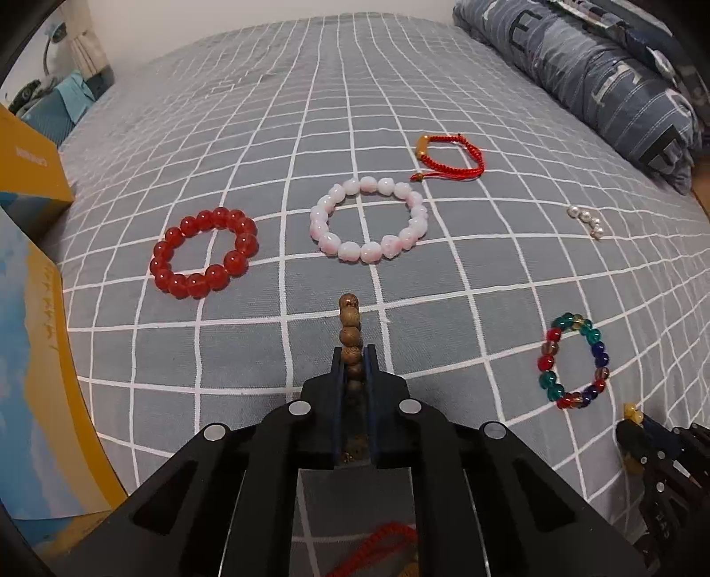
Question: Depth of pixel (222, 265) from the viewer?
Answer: approximately 0.150 m

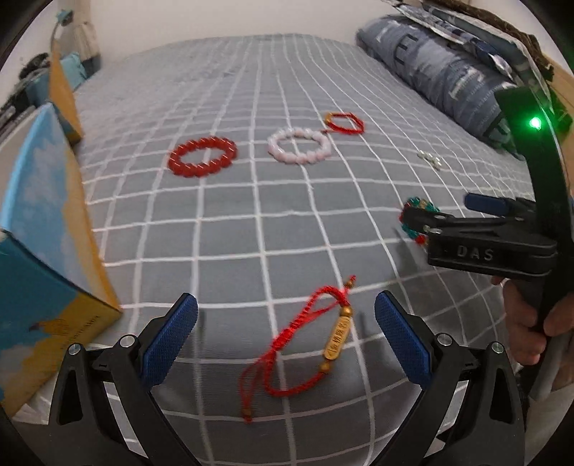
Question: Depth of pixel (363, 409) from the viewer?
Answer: approximately 0.095 m

